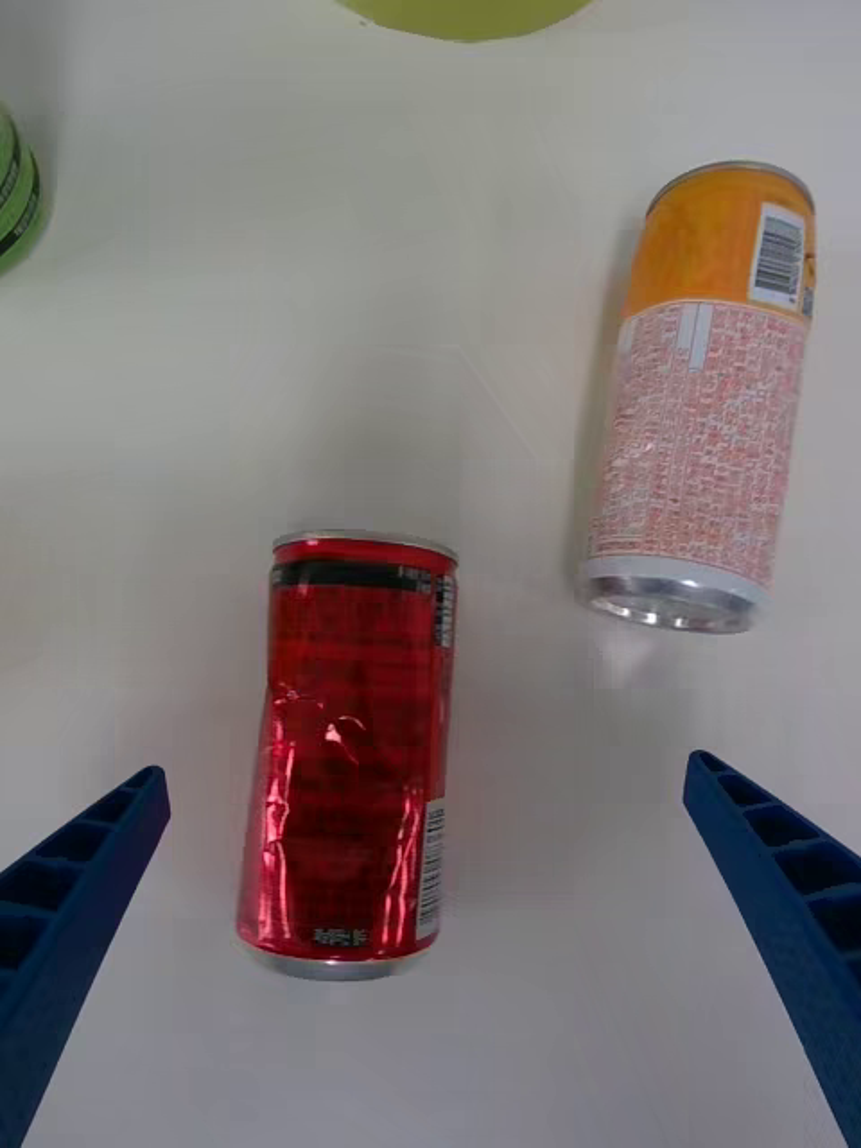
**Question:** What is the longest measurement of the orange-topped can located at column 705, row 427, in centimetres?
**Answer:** approx. 14.0 cm

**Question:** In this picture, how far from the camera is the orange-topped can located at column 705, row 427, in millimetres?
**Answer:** approx. 192 mm

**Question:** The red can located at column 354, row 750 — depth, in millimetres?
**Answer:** approx. 165 mm

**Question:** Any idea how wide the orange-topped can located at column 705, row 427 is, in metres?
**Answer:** approx. 0.053 m

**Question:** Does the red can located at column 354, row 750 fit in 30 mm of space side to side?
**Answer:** no

